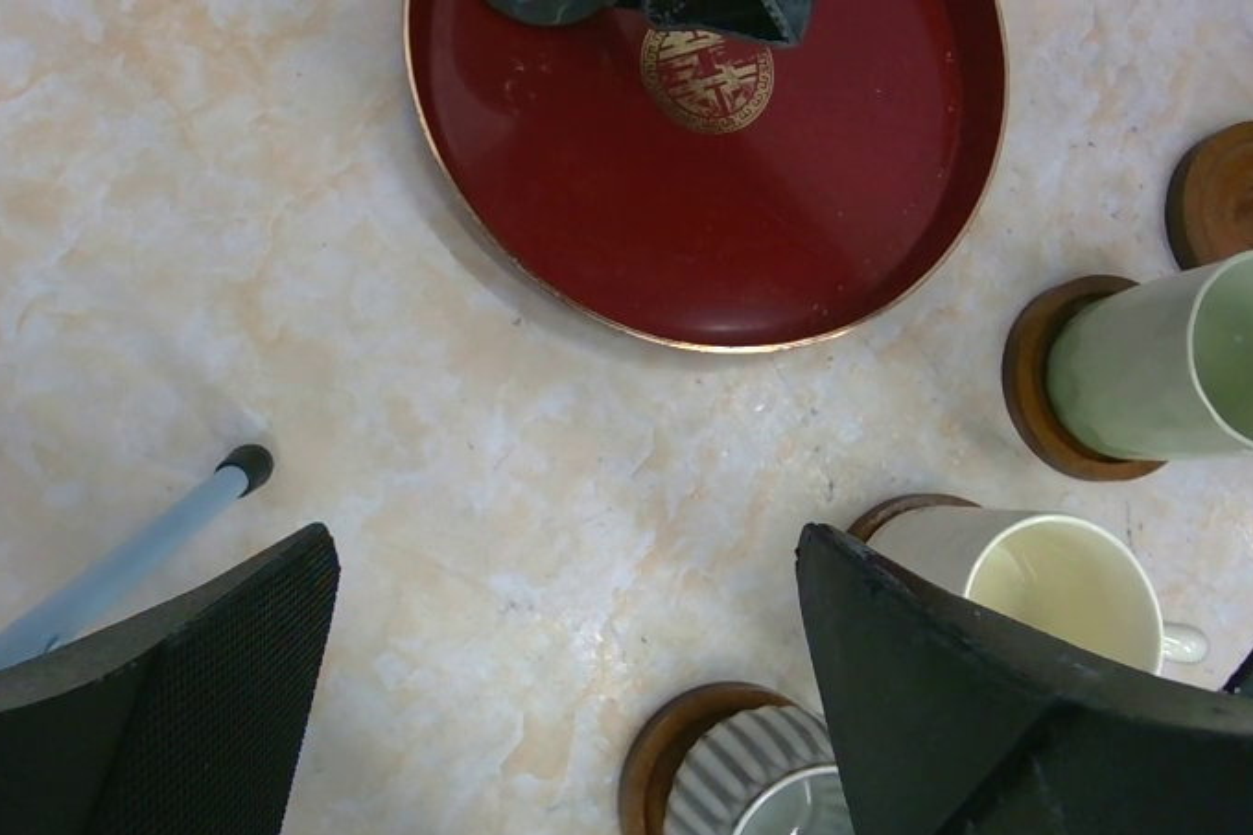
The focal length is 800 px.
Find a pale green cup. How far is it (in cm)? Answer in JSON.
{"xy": [1189, 369], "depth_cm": 32.4}
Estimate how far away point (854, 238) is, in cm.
40.7
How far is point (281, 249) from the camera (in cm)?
37.1
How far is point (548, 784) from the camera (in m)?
0.371
